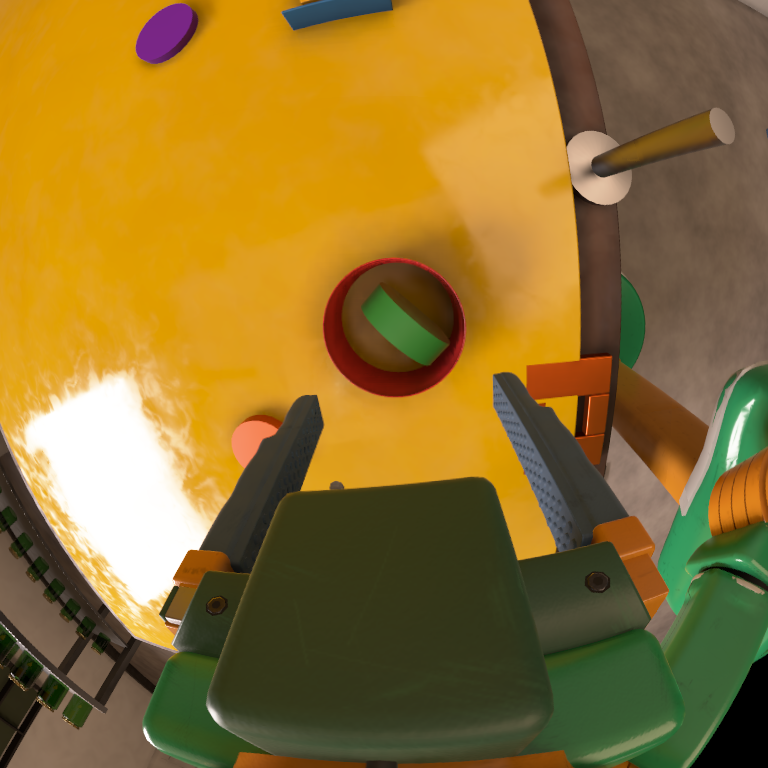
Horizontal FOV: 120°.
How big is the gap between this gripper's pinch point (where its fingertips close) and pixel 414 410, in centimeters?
16.4

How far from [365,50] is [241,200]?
0.172 m

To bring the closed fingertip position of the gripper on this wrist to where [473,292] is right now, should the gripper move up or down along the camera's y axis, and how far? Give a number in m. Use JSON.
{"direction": "up", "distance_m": 0.082}

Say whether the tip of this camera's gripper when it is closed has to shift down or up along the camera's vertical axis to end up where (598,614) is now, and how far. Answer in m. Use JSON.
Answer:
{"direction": "down", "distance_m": 0.028}

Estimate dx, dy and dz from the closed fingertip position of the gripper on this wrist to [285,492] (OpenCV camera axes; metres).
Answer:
(-0.042, 0.028, -0.055)

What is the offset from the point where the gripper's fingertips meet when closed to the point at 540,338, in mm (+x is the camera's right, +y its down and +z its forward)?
(125, -47, 127)

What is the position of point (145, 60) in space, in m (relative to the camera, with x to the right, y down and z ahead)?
(-0.242, -0.328, 0.210)

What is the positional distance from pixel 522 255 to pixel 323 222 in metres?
0.165

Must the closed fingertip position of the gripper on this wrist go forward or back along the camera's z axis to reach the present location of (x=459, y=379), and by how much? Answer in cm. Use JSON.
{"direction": "forward", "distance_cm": 14.8}

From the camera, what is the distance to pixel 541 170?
0.244m

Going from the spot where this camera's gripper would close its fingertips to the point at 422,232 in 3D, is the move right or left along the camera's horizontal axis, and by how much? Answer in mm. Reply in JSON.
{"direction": "right", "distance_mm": 21}

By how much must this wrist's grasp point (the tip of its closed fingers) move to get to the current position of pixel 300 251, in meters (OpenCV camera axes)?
(-0.080, -0.119, 0.120)

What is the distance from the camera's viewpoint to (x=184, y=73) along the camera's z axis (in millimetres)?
227

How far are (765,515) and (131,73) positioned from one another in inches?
25.63

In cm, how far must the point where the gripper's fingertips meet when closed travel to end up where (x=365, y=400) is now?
16.6

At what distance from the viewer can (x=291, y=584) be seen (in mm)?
35

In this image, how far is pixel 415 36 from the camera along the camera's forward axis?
0.209 meters

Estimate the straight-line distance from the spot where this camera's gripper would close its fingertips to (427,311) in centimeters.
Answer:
14.8

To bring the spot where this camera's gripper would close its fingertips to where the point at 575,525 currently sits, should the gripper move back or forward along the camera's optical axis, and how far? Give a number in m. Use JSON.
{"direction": "back", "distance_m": 0.094}

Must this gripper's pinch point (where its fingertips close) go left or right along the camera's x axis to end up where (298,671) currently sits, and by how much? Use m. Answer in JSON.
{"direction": "left", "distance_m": 0.018}
